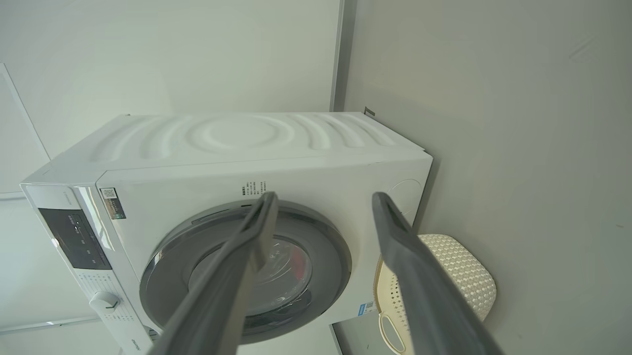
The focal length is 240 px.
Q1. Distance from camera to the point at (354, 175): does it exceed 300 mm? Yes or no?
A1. Yes.

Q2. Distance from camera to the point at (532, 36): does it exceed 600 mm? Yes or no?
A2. No.

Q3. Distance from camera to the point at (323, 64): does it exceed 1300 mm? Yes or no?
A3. No.

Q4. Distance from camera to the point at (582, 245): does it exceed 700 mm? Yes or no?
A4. No.

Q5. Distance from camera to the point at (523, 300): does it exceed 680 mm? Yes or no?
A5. No.

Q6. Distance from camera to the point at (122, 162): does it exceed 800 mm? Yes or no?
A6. No.

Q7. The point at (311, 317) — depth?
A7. Approx. 556 mm.

